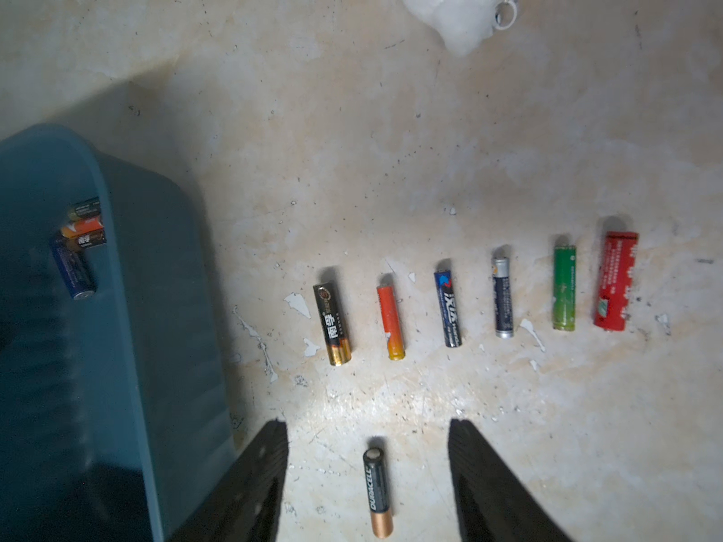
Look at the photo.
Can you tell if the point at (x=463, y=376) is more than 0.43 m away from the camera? nope
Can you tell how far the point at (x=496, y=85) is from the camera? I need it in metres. It's roughly 0.170 m from the lens.
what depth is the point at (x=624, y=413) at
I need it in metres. Roughly 0.174 m.
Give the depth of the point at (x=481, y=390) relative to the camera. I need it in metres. About 0.187 m from the camera.
